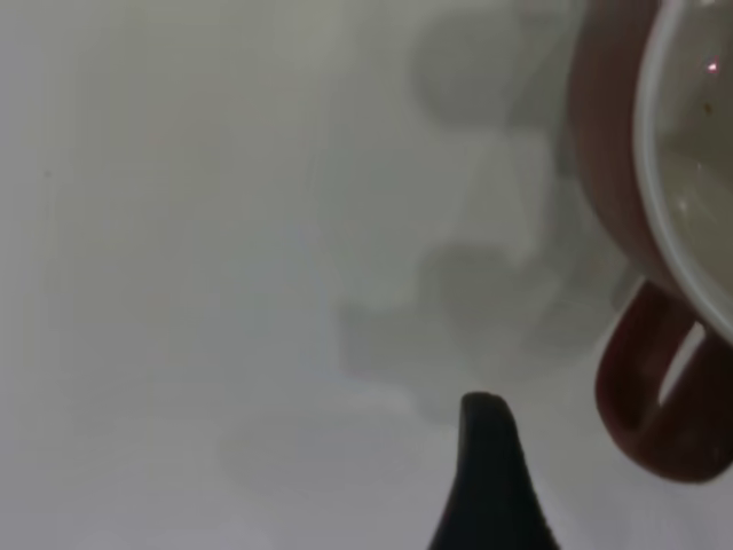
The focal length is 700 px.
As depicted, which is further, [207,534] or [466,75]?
[207,534]

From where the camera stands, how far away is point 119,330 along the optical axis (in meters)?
0.263

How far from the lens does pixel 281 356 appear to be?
0.811ft

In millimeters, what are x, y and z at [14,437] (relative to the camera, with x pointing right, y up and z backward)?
(-148, -63, -292)

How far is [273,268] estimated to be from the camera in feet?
0.781

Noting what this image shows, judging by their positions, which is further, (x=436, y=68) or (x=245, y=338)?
(x=245, y=338)

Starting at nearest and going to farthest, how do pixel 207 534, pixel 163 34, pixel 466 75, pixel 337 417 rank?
pixel 466 75 → pixel 163 34 → pixel 337 417 → pixel 207 534

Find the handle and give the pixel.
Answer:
[664,401]

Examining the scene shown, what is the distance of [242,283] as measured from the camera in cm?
24.3

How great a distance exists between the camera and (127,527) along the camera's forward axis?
11.42 inches

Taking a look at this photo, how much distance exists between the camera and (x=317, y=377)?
0.806 feet

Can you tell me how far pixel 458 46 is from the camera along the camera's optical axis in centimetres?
20.1

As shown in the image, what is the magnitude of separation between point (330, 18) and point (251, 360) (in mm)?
118

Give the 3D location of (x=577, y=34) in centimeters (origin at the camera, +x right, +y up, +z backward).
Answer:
(5.5, 6.8, -19.2)

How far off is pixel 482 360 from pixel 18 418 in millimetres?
192

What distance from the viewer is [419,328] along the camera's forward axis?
0.755 feet

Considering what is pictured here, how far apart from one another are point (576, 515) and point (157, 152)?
0.185m

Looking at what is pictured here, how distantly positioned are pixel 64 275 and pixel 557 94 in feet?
0.605
